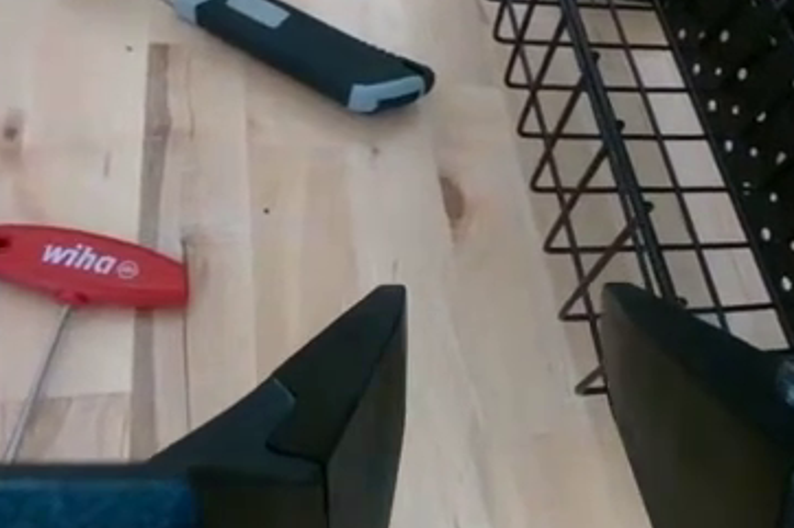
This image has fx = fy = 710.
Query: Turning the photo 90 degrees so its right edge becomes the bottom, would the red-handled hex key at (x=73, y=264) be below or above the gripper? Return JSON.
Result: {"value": "above"}
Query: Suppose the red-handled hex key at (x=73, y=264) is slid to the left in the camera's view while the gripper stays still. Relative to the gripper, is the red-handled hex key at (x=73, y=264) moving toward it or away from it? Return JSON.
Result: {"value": "away from it"}
